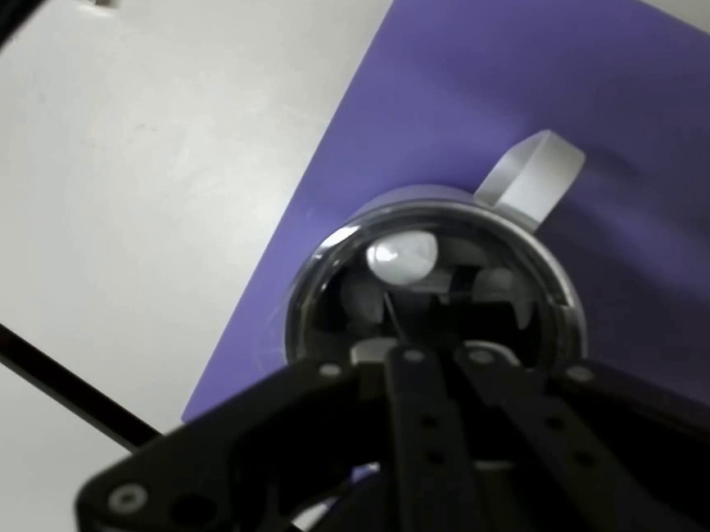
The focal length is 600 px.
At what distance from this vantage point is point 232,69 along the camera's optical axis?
0.869 feet

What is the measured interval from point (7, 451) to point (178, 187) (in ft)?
0.589

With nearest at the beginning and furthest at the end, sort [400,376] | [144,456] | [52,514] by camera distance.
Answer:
[144,456], [400,376], [52,514]

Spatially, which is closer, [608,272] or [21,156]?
[608,272]

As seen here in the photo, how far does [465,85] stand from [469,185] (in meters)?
0.041

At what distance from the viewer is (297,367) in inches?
4.75

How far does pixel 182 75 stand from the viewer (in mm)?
268

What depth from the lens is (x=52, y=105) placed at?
277 millimetres

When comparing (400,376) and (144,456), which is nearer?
(144,456)

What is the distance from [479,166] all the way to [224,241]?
0.393 feet

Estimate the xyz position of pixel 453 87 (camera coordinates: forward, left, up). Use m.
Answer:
(0.253, -0.040, 0.074)

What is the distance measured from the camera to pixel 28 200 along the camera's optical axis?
0.945 feet

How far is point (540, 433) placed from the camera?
98 mm

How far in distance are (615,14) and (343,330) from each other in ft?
0.547

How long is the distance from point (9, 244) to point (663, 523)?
12.09 inches

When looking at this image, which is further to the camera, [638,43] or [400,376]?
[638,43]

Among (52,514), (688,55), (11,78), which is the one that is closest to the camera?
(688,55)

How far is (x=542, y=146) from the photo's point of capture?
179 mm

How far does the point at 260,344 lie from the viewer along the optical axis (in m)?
0.287

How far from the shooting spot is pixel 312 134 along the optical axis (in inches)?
10.49

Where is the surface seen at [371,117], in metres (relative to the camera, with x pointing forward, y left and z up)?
(0.260, -0.007, 0.064)

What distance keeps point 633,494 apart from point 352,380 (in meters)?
0.054

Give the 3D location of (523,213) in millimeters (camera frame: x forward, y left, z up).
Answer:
(179, -49, 15)
